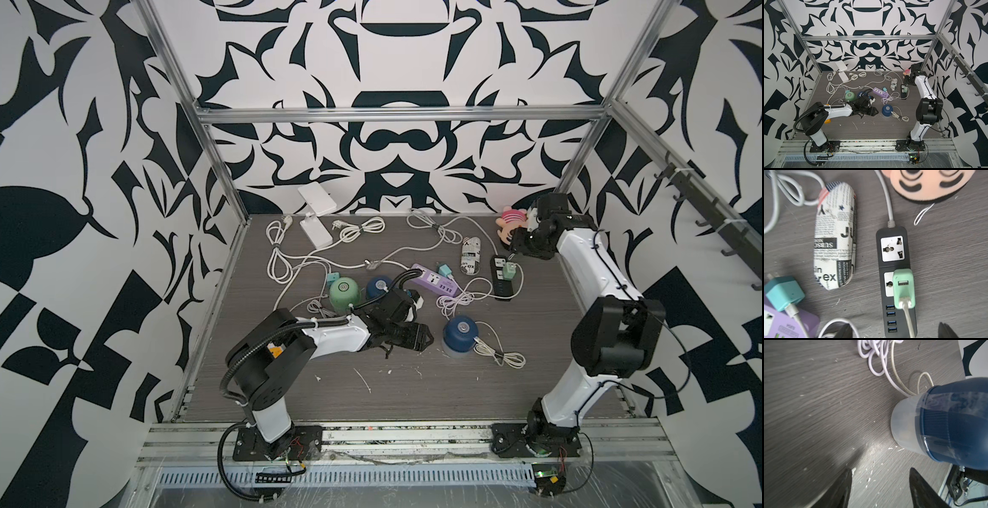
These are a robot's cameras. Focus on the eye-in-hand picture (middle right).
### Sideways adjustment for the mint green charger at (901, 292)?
Maybe 0.4 centimetres right.

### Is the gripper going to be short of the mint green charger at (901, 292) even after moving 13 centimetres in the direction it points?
No.

